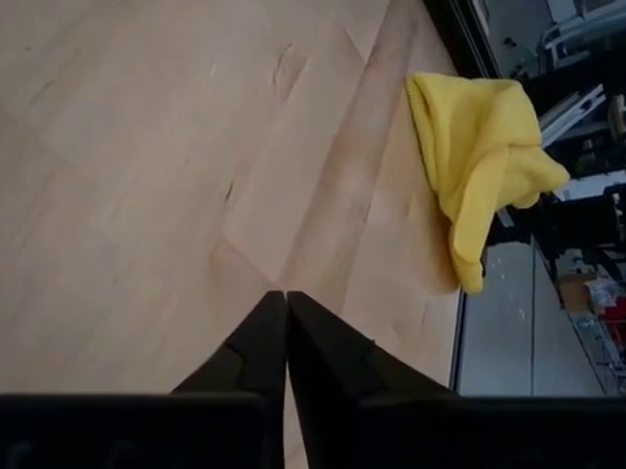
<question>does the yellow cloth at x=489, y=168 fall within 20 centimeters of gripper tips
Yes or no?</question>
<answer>no</answer>
